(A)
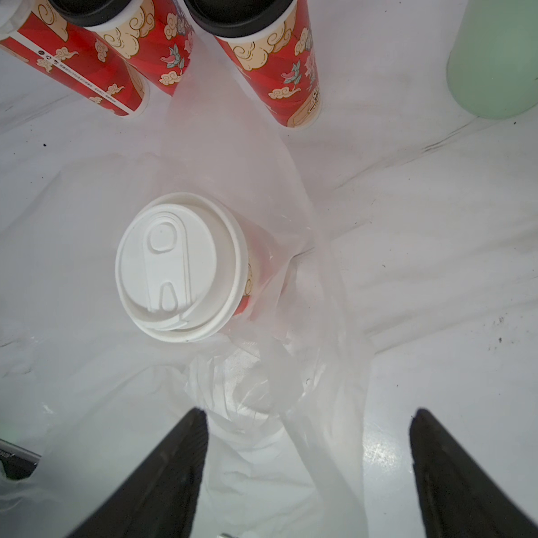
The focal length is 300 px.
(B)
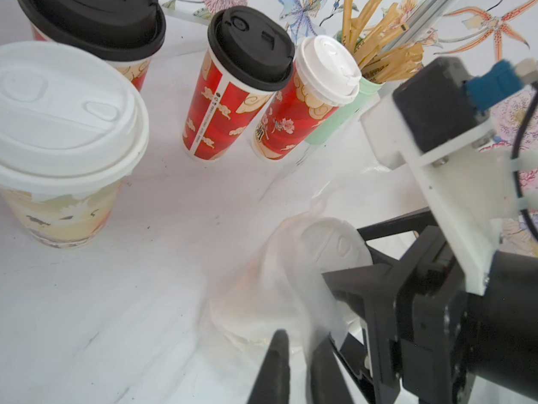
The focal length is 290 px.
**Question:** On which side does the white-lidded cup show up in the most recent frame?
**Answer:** Left

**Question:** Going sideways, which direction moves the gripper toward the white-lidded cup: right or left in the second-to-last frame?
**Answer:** Left

